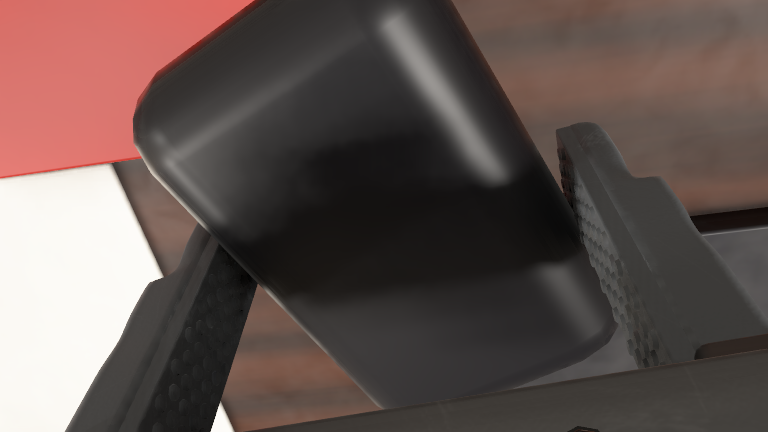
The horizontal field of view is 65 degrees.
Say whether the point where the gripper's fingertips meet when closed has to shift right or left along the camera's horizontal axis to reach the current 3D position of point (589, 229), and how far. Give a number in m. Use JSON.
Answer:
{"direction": "right", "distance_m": 0.037}

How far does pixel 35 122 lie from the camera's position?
0.26 metres

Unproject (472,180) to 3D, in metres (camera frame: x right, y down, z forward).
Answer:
(0.017, -0.007, 0.118)

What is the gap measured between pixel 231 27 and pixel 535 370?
10.3cm

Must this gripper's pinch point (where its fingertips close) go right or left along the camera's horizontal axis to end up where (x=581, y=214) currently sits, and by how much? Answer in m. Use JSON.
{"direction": "right", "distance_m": 0.039}

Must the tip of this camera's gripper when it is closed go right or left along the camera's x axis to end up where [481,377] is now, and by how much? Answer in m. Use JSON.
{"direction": "right", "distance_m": 0.020}

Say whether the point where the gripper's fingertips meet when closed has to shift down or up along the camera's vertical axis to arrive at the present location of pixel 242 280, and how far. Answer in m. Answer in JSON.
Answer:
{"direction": "down", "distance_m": 0.020}

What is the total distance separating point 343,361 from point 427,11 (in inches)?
3.34

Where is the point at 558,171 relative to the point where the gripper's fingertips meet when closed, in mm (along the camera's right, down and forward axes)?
(88, -19, 161)

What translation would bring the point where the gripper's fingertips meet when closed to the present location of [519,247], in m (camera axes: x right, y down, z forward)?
(0.024, 0.011, -0.028)

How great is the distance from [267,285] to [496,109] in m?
0.06

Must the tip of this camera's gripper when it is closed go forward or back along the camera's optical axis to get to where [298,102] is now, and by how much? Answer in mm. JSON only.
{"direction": "back", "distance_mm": 45}

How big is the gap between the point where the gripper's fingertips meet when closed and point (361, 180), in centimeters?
3.8

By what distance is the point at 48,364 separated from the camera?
39.7 cm

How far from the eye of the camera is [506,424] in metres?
0.06

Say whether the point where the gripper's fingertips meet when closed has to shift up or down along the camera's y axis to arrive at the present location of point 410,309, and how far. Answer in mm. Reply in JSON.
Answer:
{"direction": "down", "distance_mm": 26}

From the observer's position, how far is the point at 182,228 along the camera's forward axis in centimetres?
34.1

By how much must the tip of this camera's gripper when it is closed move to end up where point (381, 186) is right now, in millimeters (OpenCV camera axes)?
(-4, -1, -36)

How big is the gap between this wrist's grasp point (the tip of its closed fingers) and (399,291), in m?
0.03

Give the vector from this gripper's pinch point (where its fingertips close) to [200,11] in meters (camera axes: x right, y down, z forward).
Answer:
(-0.076, -0.076, 0.081)
